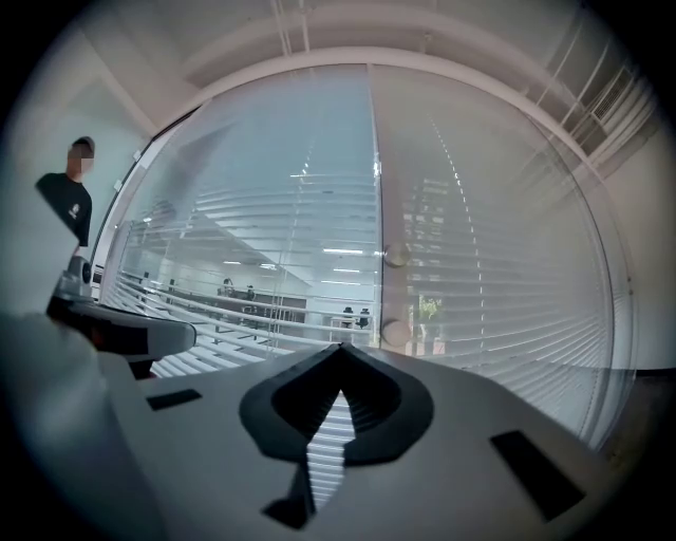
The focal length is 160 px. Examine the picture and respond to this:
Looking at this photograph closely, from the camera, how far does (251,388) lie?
5.3 cm

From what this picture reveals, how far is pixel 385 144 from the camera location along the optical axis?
0.289 metres

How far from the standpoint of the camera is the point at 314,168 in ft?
0.986
